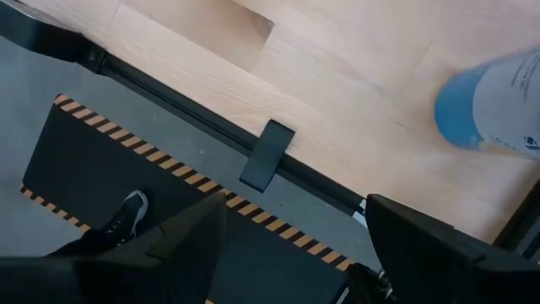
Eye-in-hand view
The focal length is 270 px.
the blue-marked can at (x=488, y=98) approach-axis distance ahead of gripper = 6 centimetres
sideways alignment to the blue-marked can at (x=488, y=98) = 11 centimetres to the right
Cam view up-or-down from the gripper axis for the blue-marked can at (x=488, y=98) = Up
